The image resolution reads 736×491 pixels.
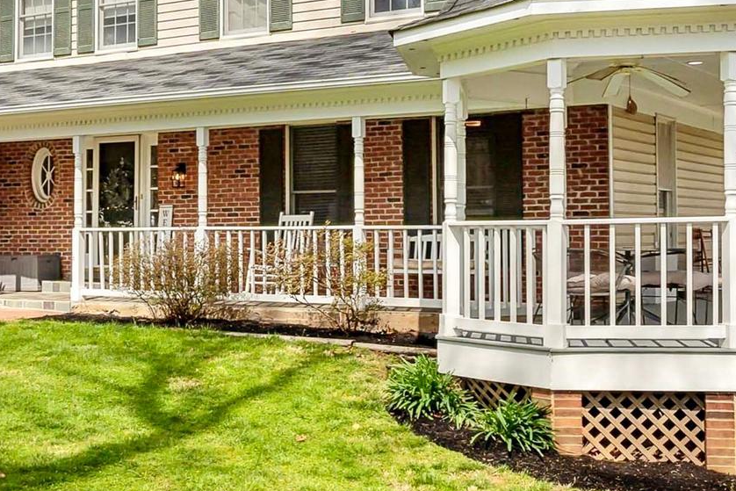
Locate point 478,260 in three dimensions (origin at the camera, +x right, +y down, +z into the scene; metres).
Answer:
(0.90, 0.11, 8.61)

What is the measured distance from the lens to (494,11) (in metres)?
7.69

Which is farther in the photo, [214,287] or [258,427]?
[214,287]

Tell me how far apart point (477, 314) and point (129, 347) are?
13.4ft

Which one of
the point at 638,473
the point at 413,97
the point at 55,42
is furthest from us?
the point at 55,42

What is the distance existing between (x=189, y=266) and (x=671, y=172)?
261 inches

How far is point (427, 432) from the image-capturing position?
8.33 meters

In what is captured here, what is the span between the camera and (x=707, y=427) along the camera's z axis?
7.75 m

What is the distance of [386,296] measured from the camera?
483 inches

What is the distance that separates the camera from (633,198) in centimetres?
1289

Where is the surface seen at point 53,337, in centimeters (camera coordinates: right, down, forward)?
(-366, 107, 1145)

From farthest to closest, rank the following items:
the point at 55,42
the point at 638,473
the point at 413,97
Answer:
the point at 55,42 > the point at 413,97 > the point at 638,473

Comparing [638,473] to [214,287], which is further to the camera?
[214,287]

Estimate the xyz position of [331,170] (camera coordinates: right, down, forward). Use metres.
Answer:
(-0.54, -1.07, 14.23)

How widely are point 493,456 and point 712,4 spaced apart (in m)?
3.65

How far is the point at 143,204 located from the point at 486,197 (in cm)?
572

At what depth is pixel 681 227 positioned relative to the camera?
14406mm

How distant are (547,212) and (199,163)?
4.81 metres

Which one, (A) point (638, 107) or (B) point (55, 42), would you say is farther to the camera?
(B) point (55, 42)

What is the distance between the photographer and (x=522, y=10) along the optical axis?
7.55 metres

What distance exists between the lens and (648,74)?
1041 cm

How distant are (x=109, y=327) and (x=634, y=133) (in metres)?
6.98

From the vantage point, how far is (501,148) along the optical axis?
42.4 ft
